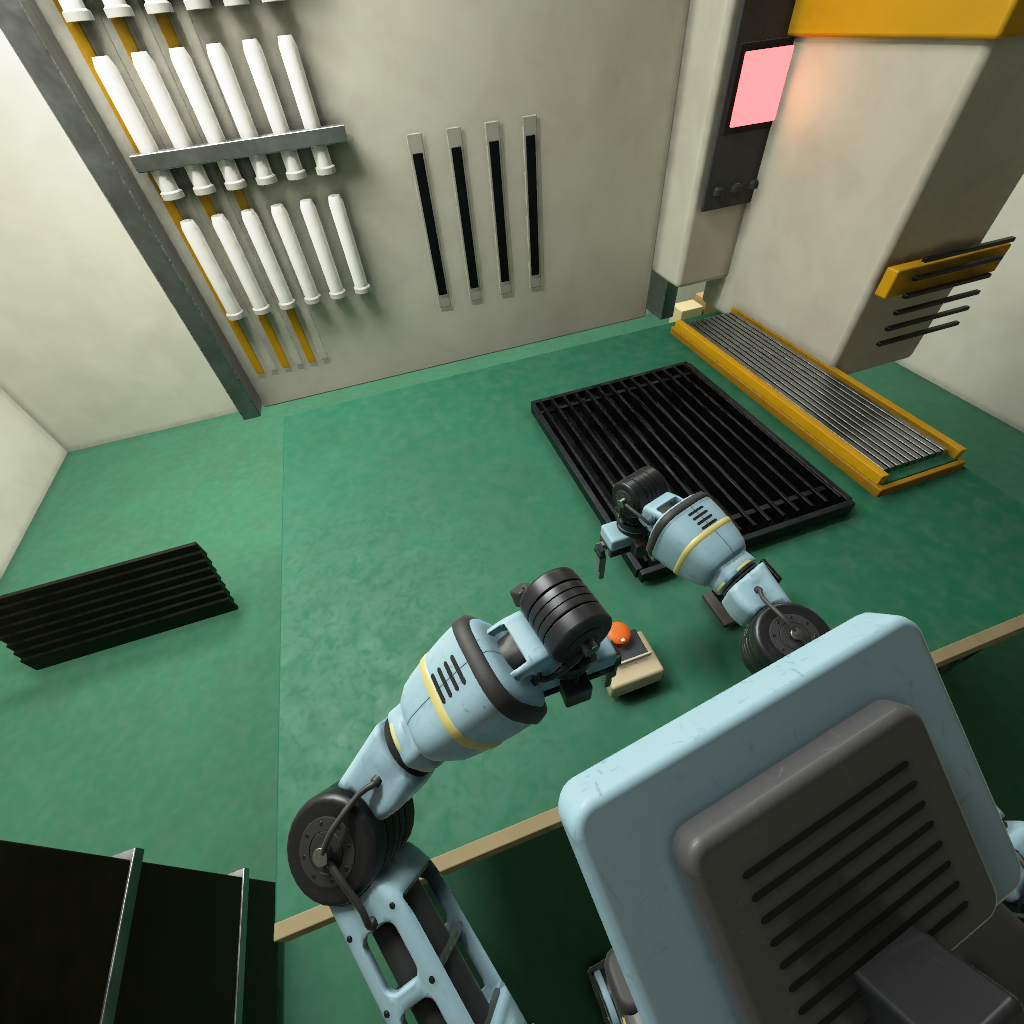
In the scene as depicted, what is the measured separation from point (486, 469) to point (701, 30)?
5.033ft

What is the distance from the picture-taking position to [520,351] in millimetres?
3645

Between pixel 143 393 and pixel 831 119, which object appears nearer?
pixel 831 119

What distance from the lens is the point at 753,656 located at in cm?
61.6

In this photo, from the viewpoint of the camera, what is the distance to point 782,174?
5.174 feet

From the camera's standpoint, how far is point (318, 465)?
1.56 meters

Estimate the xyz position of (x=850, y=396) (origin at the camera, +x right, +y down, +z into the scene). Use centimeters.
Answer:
(111.6, -38.1, 151.0)

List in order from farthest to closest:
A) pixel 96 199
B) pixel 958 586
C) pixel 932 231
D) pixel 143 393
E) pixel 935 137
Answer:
pixel 143 393 > pixel 96 199 > pixel 932 231 > pixel 935 137 > pixel 958 586

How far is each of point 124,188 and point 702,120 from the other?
1793 millimetres

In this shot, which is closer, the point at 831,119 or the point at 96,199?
the point at 831,119

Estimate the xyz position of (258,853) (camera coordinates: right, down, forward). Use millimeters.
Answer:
(-855, 1152, 1545)

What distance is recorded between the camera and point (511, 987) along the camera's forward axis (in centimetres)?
129.0

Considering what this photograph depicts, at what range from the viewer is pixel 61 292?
2.58m

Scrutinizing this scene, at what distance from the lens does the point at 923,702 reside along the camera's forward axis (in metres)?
0.35

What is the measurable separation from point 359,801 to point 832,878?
1.250 ft

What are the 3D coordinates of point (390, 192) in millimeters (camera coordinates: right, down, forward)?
(-408, -1073, 1539)

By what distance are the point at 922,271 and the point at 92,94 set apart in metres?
2.32

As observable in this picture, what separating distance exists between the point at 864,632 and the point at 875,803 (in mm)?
115

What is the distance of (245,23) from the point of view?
1193 millimetres

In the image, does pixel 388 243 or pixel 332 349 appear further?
pixel 332 349

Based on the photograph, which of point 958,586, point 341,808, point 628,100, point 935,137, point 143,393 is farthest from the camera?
point 143,393

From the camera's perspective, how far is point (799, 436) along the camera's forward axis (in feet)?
4.84

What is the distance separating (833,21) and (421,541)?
1.84 meters
